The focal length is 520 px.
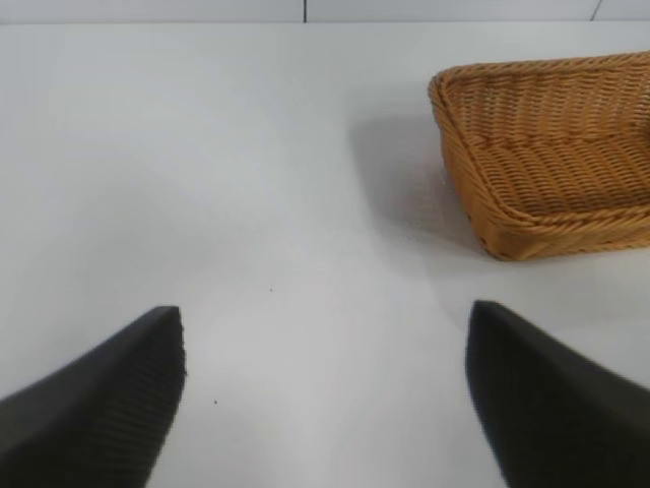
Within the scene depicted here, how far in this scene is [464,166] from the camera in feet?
1.363

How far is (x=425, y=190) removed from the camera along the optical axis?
0.496 metres

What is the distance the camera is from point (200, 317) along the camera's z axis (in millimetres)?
397

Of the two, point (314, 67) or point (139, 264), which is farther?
point (314, 67)

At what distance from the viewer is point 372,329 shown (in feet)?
1.309

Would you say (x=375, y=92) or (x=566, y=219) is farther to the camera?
(x=375, y=92)

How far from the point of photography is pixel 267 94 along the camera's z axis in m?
0.579

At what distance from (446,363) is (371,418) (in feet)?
0.231

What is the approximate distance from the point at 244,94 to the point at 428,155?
21.2 centimetres

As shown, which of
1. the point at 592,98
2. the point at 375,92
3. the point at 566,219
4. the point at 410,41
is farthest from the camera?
the point at 410,41

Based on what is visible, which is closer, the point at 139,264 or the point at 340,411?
the point at 340,411

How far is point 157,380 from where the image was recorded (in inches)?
4.19

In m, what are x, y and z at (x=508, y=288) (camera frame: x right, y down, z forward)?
(0.144, 0.047, 0.430)

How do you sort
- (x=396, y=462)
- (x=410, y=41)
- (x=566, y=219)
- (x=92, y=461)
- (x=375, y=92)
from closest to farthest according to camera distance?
(x=92, y=461), (x=396, y=462), (x=566, y=219), (x=375, y=92), (x=410, y=41)

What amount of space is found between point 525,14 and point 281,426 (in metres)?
0.617

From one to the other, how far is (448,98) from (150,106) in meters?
0.309

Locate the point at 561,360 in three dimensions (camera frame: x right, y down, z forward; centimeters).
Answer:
(3.9, 2.2, 9.1)

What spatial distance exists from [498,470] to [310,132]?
0.350m

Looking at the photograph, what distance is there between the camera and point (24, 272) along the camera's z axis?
415 mm

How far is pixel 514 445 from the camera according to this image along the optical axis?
100 millimetres

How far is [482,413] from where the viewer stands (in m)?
0.116

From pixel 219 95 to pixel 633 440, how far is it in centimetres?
56.1

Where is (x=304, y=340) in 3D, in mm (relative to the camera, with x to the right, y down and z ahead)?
(-20, 82, 390)
